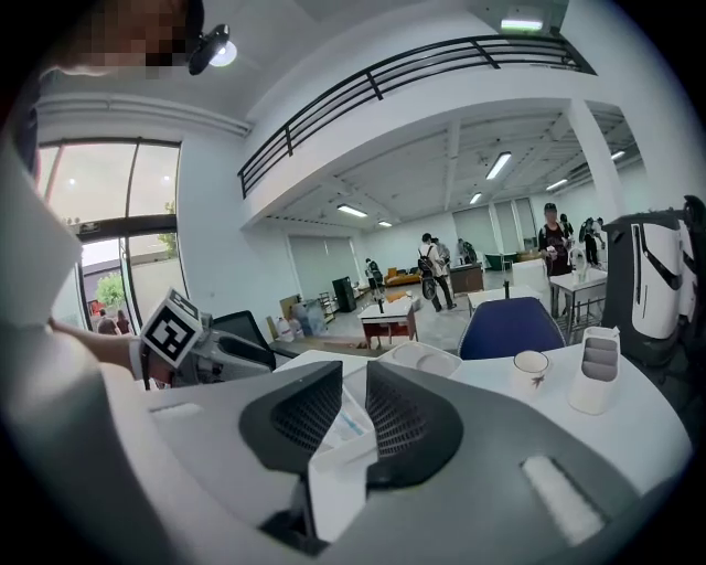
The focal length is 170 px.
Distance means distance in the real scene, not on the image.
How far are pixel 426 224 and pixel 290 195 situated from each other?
4653mm

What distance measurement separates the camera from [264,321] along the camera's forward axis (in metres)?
3.015

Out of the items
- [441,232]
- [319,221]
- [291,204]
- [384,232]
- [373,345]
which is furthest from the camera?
[384,232]

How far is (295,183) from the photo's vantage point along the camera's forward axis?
6.474 feet

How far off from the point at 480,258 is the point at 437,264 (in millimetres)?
3170

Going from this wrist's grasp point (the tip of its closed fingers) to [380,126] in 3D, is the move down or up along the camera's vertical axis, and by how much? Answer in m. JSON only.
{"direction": "up", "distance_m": 1.629}

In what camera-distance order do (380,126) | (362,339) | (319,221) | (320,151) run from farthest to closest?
1. (319,221)
2. (362,339)
3. (320,151)
4. (380,126)

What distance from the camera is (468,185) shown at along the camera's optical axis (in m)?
3.470

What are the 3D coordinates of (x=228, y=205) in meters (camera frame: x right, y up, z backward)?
(-2.496, 1.455, -2.618)

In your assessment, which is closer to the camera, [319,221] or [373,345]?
[373,345]

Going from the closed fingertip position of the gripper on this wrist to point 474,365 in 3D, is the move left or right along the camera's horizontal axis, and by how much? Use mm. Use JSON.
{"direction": "right", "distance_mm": 341}

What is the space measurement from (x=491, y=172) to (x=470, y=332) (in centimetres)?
335.3

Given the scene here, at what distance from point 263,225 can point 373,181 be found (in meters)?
2.486

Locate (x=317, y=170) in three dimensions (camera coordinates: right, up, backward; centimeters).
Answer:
(-48.5, 134.5, -179.2)

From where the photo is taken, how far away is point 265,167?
243.9 centimetres

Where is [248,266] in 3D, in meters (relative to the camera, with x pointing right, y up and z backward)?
(-2.112, 0.270, -2.915)

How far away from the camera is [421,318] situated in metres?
3.087

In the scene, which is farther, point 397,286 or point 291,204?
point 397,286

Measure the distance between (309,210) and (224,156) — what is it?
2.285m

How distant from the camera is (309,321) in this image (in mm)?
3329

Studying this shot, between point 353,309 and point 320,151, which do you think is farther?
point 353,309

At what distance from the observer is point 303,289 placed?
13.514 feet

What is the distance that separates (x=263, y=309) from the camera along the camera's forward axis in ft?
9.988

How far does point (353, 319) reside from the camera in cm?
402.4

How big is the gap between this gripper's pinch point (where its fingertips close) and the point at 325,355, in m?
0.639

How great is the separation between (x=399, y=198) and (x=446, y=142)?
2.090 m

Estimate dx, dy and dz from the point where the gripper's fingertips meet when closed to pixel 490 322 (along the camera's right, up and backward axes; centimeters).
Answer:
(56.3, -12.4, -46.7)
